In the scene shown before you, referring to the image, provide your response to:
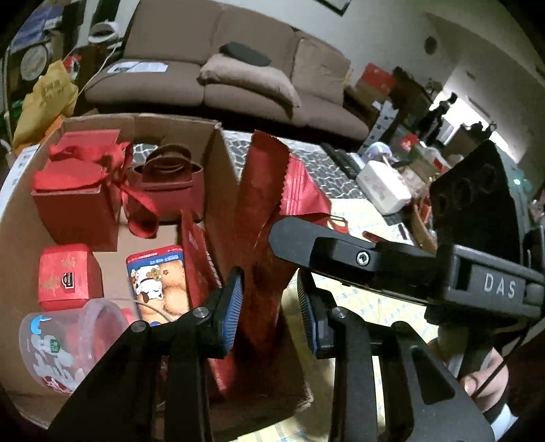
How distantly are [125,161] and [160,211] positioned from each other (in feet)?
0.287

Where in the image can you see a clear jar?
[65, 343]

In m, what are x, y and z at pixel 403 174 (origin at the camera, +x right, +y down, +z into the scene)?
(0.586, -0.198, 0.784)

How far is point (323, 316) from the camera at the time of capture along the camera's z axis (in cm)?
7.8

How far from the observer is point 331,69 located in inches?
53.91

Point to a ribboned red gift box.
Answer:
(75, 201)

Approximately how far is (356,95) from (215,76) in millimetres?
1381

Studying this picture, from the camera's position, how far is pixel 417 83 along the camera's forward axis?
165.1 centimetres

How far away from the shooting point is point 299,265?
0.084 metres

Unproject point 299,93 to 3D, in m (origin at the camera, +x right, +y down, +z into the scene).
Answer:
(0.209, -0.906, 1.303)

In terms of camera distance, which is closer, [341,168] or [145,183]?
[145,183]

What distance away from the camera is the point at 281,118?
1029 mm

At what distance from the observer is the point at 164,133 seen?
25.4cm

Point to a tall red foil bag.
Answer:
(262,211)

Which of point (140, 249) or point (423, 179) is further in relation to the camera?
point (423, 179)

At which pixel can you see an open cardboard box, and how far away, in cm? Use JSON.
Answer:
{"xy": [218, 163], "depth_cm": 26.0}

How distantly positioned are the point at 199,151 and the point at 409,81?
2756mm

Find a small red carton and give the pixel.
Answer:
[68, 275]

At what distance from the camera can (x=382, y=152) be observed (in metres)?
0.708

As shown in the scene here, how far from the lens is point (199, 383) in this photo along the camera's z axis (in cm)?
4.5

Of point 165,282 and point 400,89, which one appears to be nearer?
point 165,282

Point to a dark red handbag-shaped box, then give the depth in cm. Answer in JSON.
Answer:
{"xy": [167, 180], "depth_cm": 24.5}

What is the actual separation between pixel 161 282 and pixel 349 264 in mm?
174
